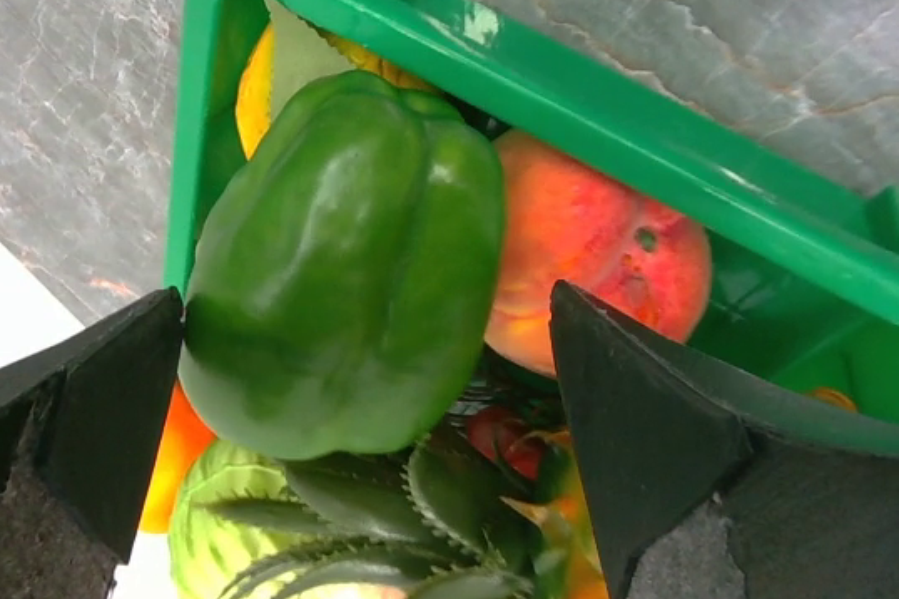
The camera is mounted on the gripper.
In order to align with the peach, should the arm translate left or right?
right
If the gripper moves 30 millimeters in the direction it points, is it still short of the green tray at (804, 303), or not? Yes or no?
yes
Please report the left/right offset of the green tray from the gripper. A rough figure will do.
right 153 millimeters
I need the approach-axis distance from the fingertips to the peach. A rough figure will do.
22 millimeters
